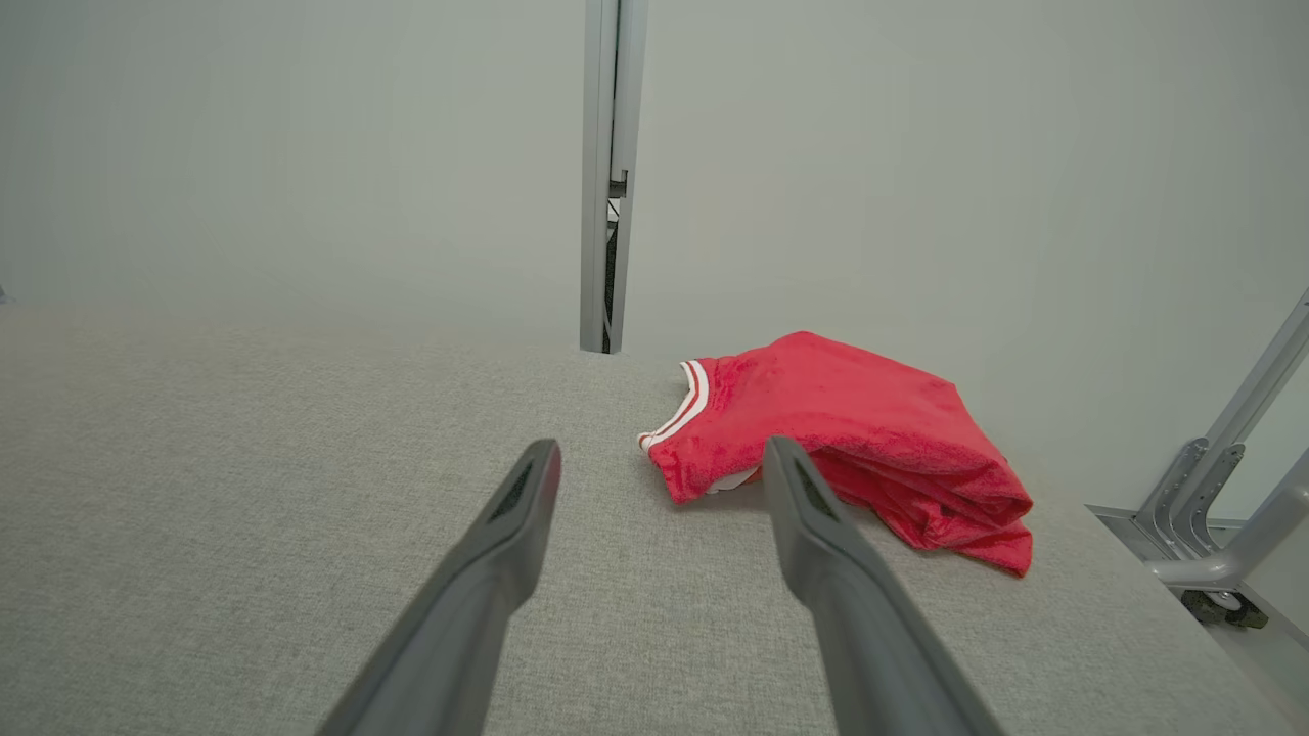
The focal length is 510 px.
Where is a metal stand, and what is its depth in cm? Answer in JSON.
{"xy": [1189, 507], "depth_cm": 81.6}
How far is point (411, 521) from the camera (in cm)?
25.5
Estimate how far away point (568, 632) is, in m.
0.21
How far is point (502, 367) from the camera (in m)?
0.42
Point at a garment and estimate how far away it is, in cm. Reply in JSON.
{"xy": [849, 429], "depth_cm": 26.2}
